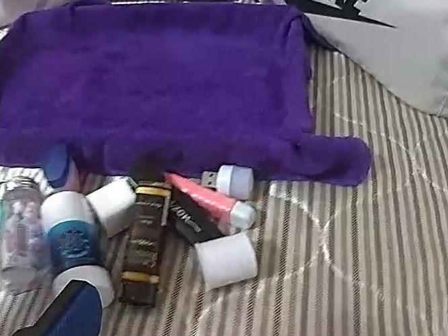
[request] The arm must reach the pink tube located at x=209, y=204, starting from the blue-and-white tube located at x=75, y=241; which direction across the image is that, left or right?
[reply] Right.
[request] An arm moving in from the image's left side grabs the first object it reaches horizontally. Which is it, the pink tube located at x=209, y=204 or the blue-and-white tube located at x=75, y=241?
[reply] The blue-and-white tube.
